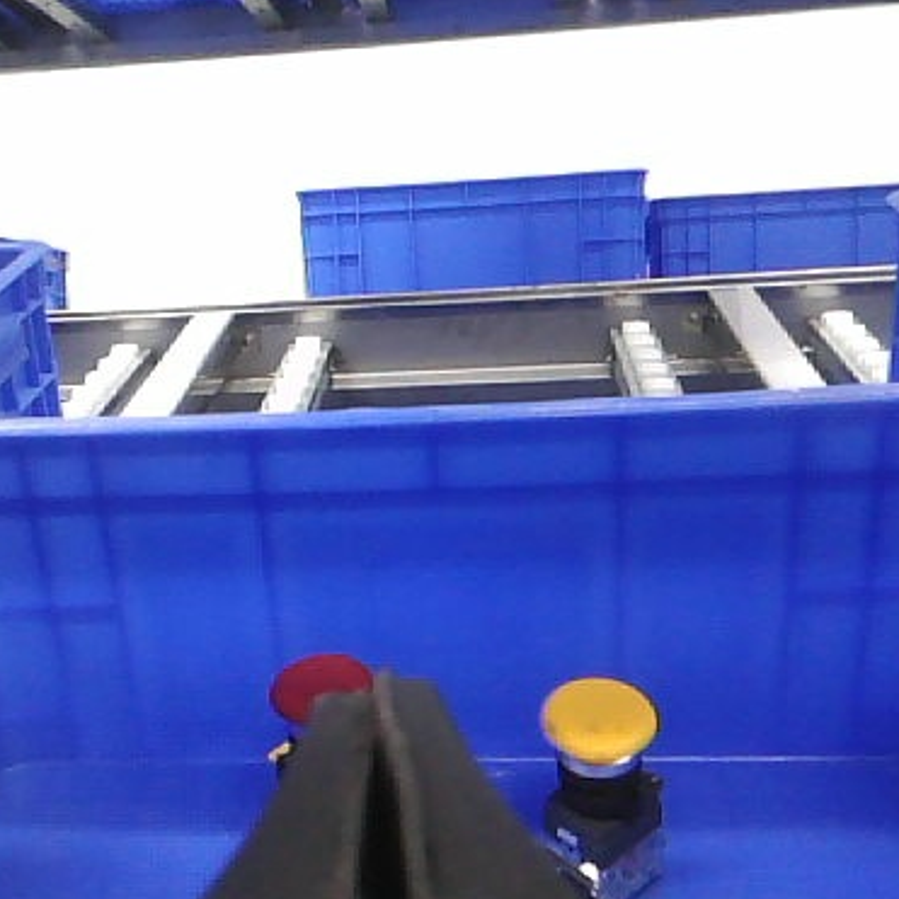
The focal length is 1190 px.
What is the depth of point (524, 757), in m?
0.501
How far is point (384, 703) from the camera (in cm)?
10.8
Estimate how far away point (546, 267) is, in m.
1.484
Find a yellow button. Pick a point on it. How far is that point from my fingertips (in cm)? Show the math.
Where the fingertips would meet: at (384, 779), depth ≈ 11.7 cm
Yellow button: at (599, 720), depth ≈ 40.4 cm
Forward = object depth - fingertip depth = 40.4 - 11.7 = 28.7 cm
Right of the fingertips ≈ 8.0 cm
Down from the fingertips ≈ 5.9 cm
Straight-line distance = √(forward² + right² + down²) = √(28.7² + 8.0² + 5.9²) = 30.4 cm
